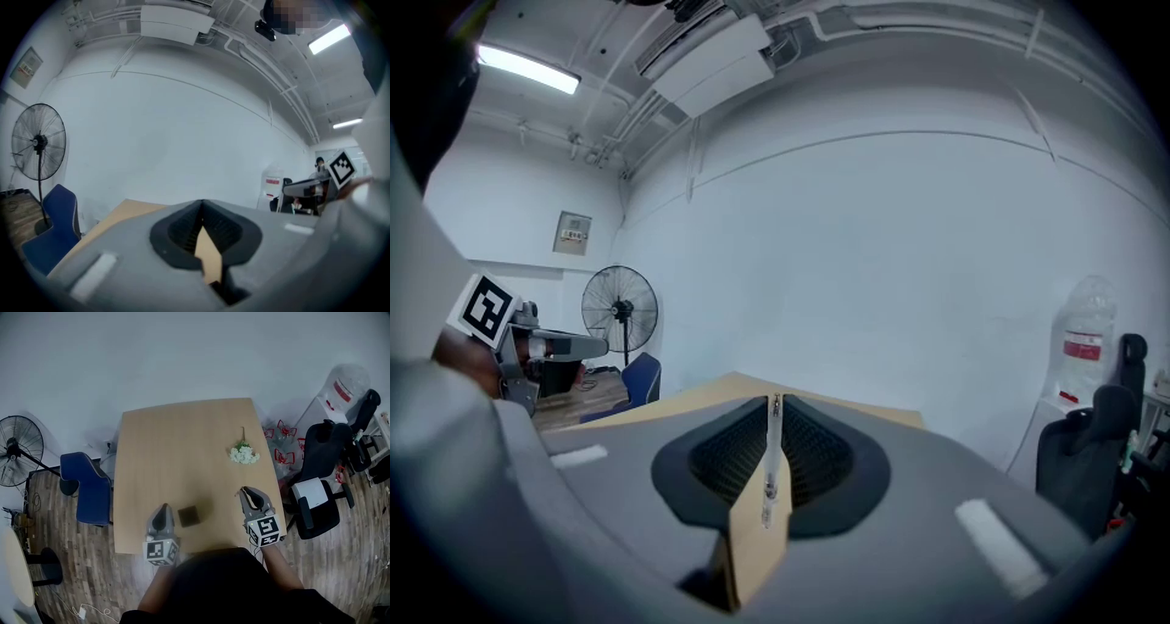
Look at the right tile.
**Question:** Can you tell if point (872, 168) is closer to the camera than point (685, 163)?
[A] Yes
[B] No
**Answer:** [A]

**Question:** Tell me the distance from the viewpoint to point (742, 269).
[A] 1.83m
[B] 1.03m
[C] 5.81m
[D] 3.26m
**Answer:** [B]

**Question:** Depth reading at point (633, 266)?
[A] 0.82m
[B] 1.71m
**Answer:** [B]

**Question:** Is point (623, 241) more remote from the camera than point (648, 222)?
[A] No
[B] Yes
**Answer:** [B]

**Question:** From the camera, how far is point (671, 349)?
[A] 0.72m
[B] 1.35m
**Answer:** [B]

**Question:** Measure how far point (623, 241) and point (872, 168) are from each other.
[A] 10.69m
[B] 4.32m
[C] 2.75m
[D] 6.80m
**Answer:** [C]

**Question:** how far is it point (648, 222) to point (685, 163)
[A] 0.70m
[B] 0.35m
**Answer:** [A]

